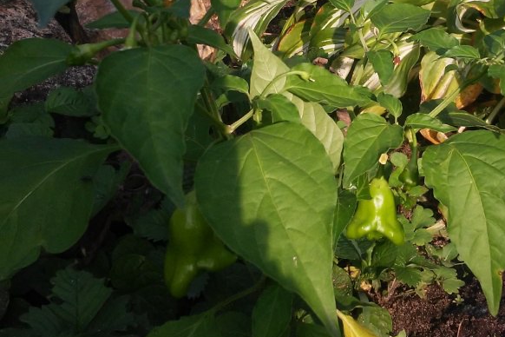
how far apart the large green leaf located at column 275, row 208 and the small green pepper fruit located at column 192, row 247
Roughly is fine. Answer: 8 cm.
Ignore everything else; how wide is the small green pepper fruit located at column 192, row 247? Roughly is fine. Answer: 3 cm.
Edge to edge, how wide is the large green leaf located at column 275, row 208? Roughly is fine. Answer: 5 cm.
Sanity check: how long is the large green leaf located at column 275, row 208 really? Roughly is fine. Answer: 9 cm.
